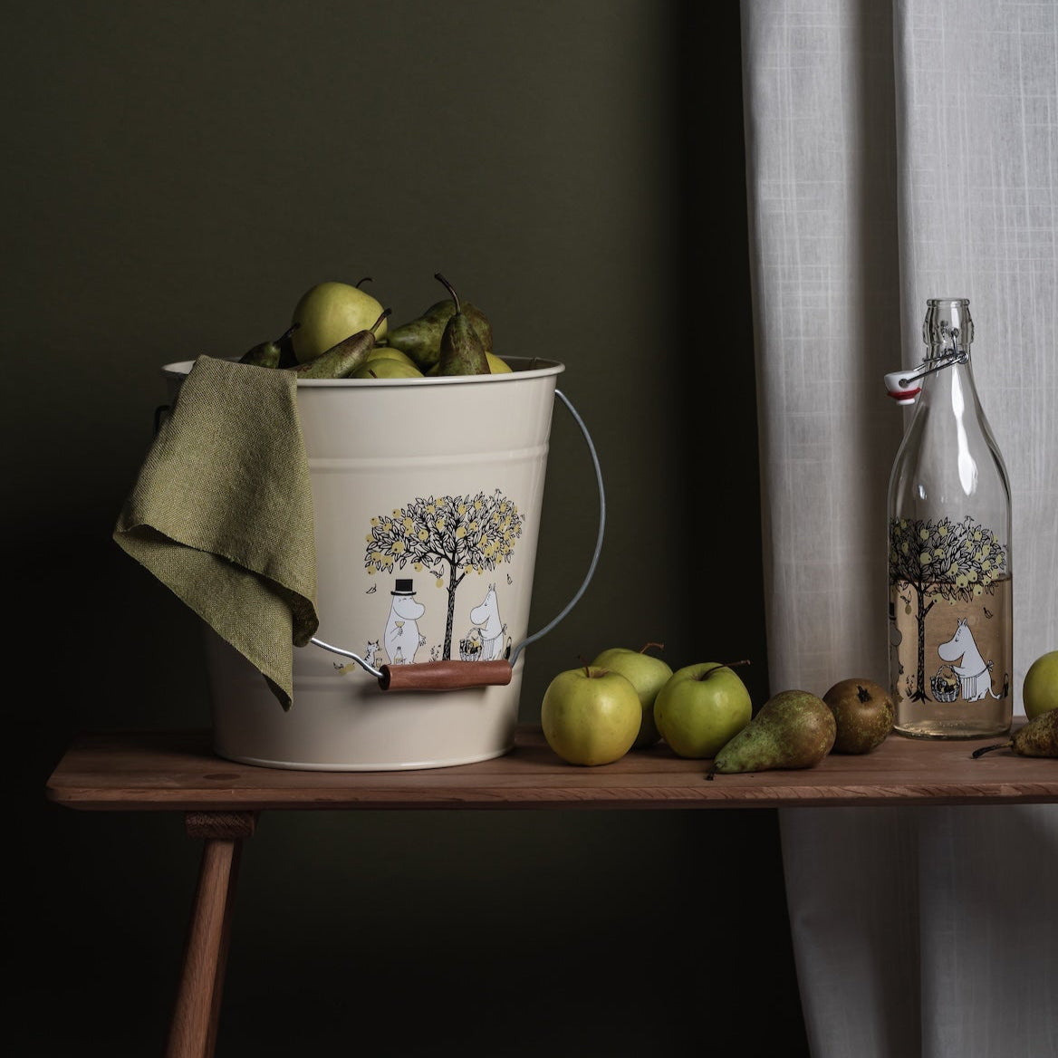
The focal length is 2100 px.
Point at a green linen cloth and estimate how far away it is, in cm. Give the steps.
Pixel: (232, 512)
Endpoints: (206, 357), (283, 706)
Size in the image = sqrt((283 - 206)^2 + (706 - 357)^2) = 357 px
True size ≈ 24.2 cm
Depth = focal length * true size / size in the image = 2100 * 24.2 / 357 = 142.4 cm
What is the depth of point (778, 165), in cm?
169.1
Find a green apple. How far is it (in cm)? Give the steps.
Pixel: (641, 681)
Endpoints: (625, 647), (657, 740)
Size in the image = sqrt((657 - 625)^2 + (740 - 647)^2) = 98 px
True size ≈ 7.3 cm
Depth = focal length * true size / size in the image = 2100 * 7.3 / 98 = 156.4 cm
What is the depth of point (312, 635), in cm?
145.4
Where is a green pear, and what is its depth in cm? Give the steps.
Pixel: (781, 736)
Endpoints: (710, 769), (832, 713)
Size in the image = sqrt((832 - 710)^2 + (769 - 713)^2) = 134 px
True size ≈ 9.5 cm
Depth = focal length * true size / size in the image = 2100 * 9.5 / 134 = 148.9 cm
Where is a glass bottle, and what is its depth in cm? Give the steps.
Pixel: (948, 548)
Endpoints: (945, 297), (955, 735)
Size in the image = sqrt((955 - 945)^2 + (735 - 297)^2) = 438 px
True size ≈ 32.6 cm
Depth = focal length * true size / size in the image = 2100 * 32.6 / 438 = 156.3 cm
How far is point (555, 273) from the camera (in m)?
1.828
